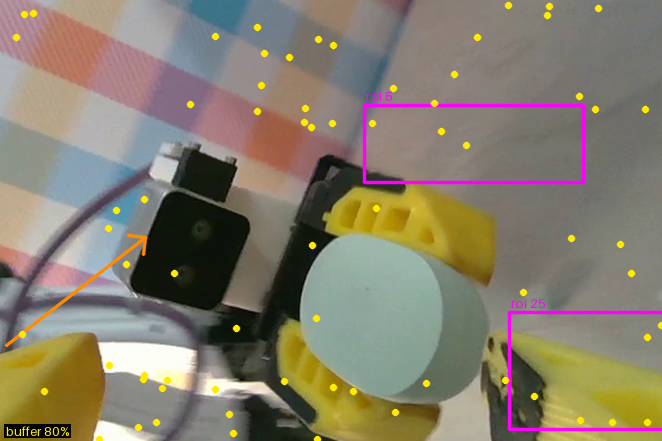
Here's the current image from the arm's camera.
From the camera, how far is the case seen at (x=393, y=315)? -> 0.133 m
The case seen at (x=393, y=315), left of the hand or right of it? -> right
